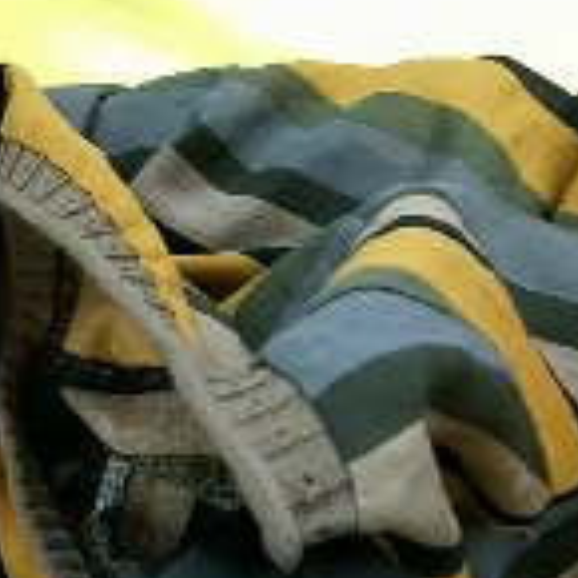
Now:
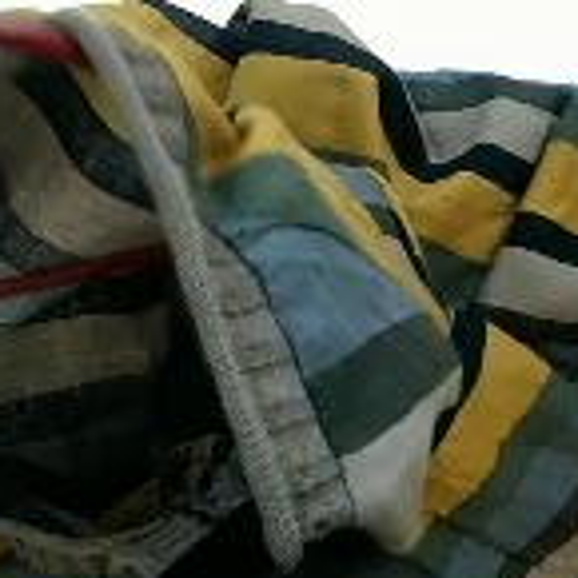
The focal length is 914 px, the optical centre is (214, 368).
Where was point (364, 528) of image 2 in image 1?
on the gripper
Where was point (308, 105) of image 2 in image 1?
out of view
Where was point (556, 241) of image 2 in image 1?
out of view
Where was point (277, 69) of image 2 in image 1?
out of view
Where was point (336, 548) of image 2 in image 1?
on the gripper
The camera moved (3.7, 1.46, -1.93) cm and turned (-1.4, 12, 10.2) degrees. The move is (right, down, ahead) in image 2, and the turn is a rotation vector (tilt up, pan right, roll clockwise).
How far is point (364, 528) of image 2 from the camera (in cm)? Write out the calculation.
In image 1: it moves with the camera, so can't triangulate
Estimated depth: about 13.9 cm
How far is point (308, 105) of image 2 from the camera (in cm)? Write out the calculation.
In image 1: out of view, so can't triangulate
Estimated depth: about 36.3 cm
